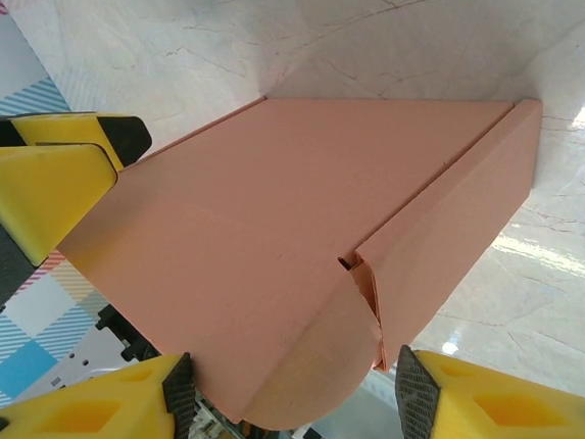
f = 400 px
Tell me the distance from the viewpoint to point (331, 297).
9.2 centimetres
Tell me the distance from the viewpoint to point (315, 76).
20.4 centimetres
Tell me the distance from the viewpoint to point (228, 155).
17.5 centimetres
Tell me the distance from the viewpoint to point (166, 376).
7.6 centimetres
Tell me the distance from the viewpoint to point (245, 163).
16.2 centimetres
